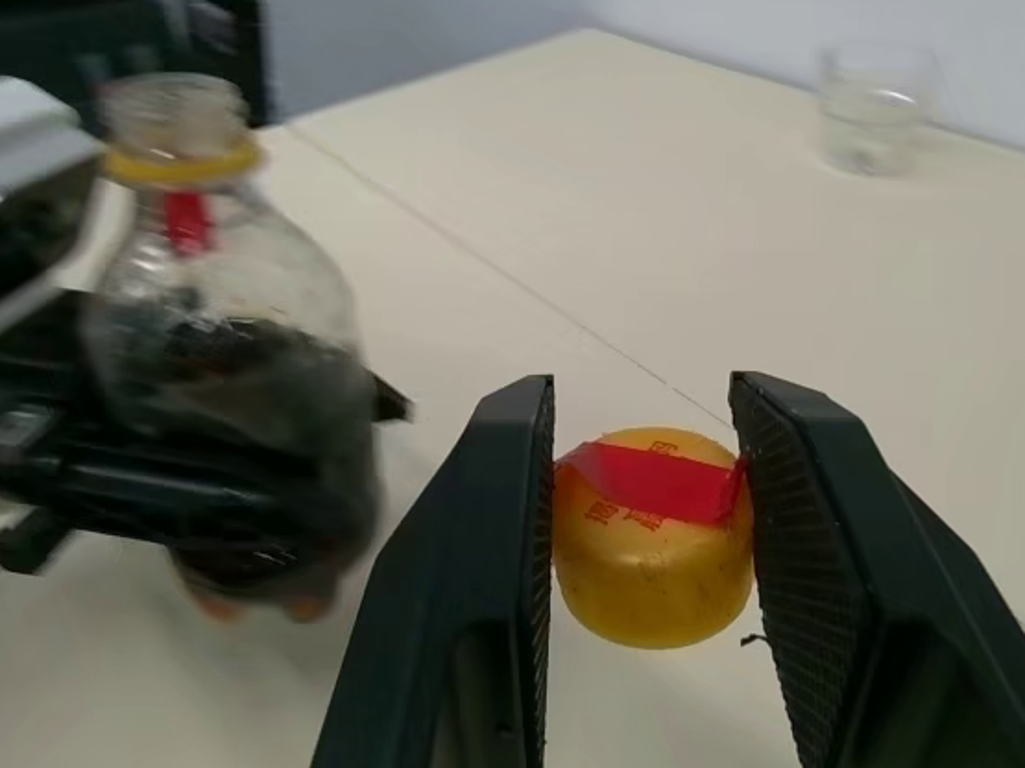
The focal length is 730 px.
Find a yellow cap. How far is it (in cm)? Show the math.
Pixel: (652, 530)
Opposite edges: (653, 427), (653, 648)
Size in pixels = 648 - 427 = 221 px
Physical size ≈ 2.8 cm
Distance = focal length × physical size / size in pixels = 730 × 2.8 / 221 = 9.2 cm
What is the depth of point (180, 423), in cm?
16.4
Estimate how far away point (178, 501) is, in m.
0.16
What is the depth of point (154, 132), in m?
0.15
